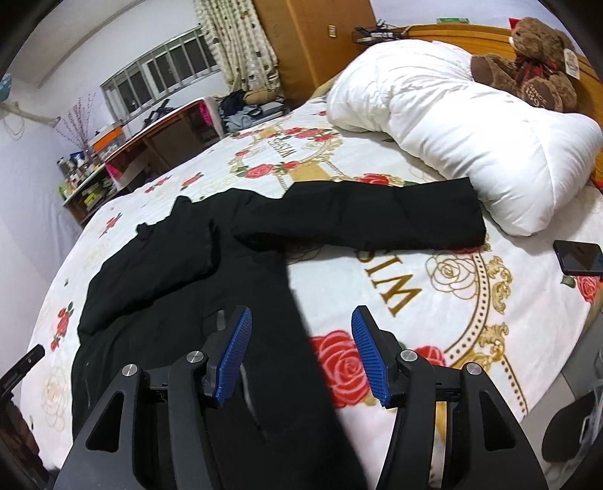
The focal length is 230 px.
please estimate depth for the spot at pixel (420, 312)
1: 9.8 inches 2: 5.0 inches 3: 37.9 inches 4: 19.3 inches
1: 9.8 inches
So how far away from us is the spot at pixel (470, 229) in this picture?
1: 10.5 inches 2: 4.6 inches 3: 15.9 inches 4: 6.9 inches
1: 10.5 inches
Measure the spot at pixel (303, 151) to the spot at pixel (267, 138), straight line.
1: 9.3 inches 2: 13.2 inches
2: 13.2 inches
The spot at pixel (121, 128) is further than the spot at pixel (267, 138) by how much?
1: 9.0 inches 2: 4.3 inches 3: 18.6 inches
3: 18.6 inches
